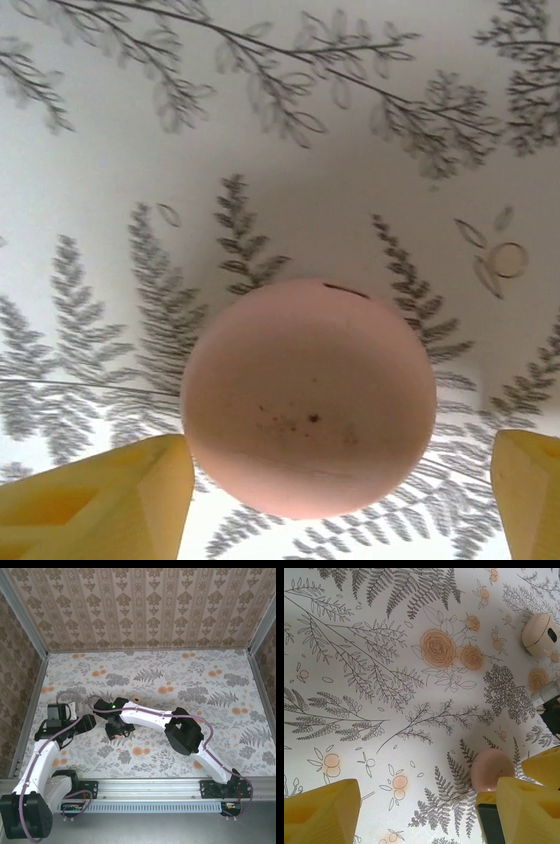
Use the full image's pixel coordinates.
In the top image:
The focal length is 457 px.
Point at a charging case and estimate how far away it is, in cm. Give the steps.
Pixel: (308, 395)
Opposite edges: (182, 398), (435, 398)
Size in pixels = 435 - 182 = 253 px
Actual size ≈ 4.7 cm
Distance = focal length * actual size / size in pixels = 457 * 4.7 / 253 = 8.5 cm
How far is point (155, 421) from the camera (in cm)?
10.7
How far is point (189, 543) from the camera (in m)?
0.119
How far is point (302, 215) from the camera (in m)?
0.090
